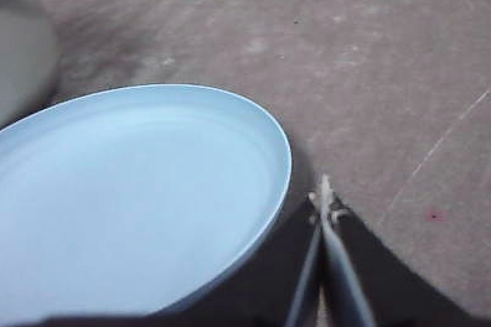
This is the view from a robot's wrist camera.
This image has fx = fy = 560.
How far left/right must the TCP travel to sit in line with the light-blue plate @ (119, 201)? left: 114 millimetres
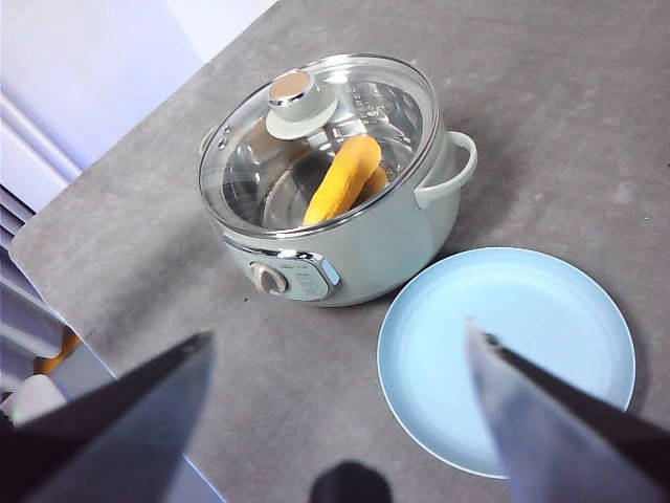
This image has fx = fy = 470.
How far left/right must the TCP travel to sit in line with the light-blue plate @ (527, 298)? right: 164 millimetres
